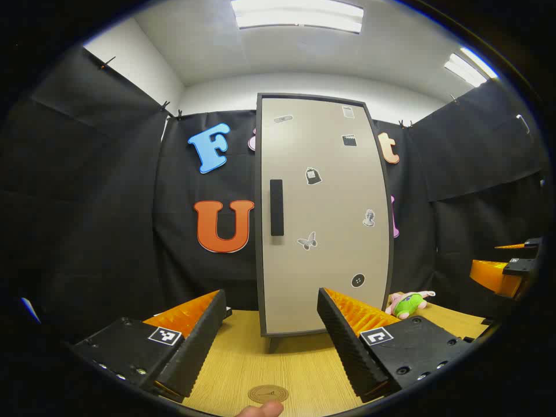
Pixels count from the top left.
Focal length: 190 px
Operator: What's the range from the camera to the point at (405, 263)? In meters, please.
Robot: ~0.917 meters
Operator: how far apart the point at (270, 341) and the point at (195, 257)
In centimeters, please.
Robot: ~57.5 centimeters
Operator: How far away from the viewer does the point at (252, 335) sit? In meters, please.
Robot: ~0.547 meters
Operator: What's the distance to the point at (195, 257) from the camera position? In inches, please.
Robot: ~33.1 inches
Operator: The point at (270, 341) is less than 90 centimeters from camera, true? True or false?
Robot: true
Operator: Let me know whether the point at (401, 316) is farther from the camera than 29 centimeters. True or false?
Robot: true
